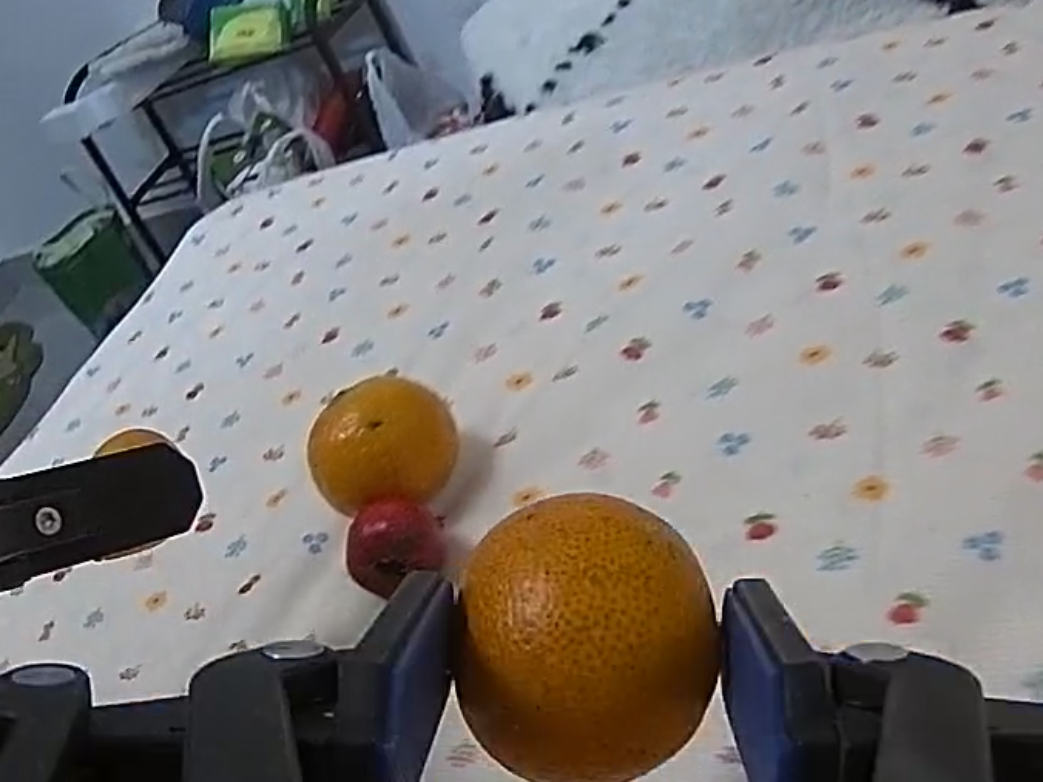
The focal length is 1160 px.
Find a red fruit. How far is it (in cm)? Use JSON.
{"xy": [394, 542], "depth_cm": 26.7}
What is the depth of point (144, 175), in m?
2.230
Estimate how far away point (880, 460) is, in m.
0.256
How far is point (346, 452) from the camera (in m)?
0.284
